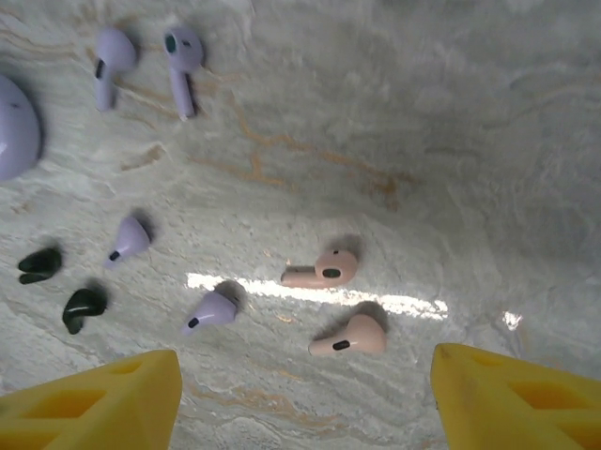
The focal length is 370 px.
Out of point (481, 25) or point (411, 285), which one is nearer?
point (481, 25)

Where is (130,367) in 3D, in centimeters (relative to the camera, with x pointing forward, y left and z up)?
(7.9, 3.7, -3.1)

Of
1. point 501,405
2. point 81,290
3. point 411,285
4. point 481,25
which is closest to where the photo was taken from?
point 501,405

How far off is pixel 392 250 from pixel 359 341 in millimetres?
36

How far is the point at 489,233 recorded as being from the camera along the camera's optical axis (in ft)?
0.414

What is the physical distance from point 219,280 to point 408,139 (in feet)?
0.320

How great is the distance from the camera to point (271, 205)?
146mm

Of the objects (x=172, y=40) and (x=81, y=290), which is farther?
(x=81, y=290)

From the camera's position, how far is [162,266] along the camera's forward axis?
16.8 centimetres

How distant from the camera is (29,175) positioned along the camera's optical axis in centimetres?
17.7

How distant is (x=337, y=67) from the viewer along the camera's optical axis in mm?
127

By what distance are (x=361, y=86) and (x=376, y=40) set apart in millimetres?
15

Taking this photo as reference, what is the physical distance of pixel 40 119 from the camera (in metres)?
0.167

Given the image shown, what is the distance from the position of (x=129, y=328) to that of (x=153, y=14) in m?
0.143

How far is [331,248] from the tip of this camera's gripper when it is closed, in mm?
58

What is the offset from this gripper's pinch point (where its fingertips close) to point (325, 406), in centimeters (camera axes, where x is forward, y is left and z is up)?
(6.9, -0.9, -4.5)

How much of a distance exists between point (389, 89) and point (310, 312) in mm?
91

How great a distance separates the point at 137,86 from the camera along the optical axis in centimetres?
15.0

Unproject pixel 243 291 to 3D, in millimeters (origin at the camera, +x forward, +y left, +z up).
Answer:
(159, 25, -29)

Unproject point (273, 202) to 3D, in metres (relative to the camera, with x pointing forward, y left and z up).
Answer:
(0.145, 0.011, 0.009)

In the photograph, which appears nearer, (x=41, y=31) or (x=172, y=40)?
(x=172, y=40)

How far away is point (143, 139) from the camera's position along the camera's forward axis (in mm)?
155

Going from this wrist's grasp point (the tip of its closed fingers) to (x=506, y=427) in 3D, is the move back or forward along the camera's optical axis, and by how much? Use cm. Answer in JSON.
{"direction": "back", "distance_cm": 3.2}

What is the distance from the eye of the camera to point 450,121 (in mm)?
121

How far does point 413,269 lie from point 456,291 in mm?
17

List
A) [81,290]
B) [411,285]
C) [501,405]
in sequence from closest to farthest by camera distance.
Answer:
[501,405], [411,285], [81,290]

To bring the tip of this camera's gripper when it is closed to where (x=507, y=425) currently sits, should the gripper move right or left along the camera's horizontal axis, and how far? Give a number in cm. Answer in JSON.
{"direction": "right", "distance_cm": 3.4}
